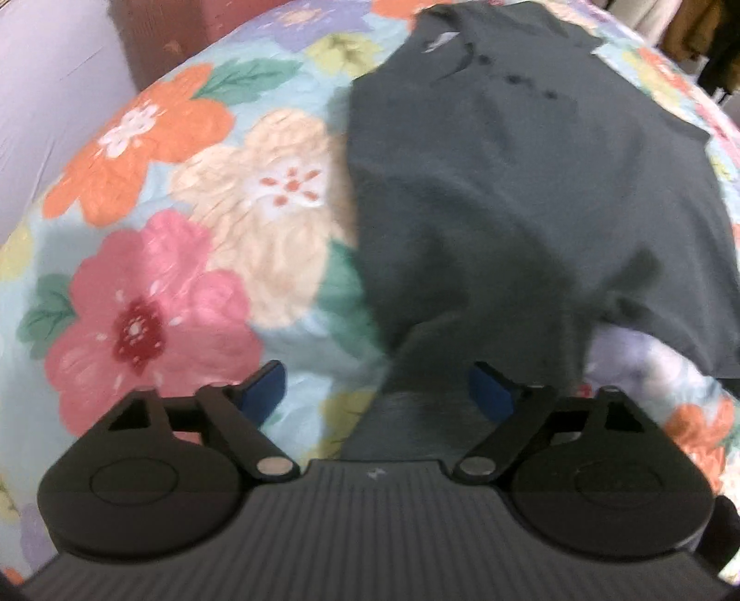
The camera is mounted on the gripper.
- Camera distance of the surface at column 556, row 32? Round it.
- Roughly 0.36 meters
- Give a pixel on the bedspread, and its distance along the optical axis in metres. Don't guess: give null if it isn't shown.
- column 162, row 231, 0.20 meters
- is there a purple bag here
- No
